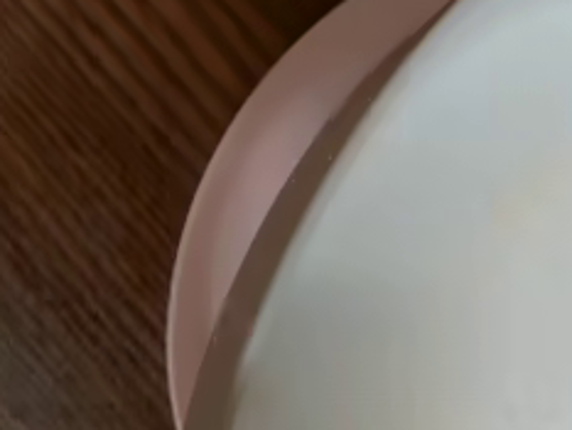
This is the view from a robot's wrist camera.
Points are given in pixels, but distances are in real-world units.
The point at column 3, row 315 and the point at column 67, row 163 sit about 0.04 metres from each other.
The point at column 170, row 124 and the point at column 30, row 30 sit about 0.04 metres from each other.
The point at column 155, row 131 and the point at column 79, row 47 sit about 0.03 metres from each other.
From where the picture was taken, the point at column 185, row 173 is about 0.20 metres away.
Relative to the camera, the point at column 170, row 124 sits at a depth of 0.20 metres.
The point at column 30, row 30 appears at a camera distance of 0.19 metres.
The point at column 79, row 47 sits 0.19 metres from the camera.
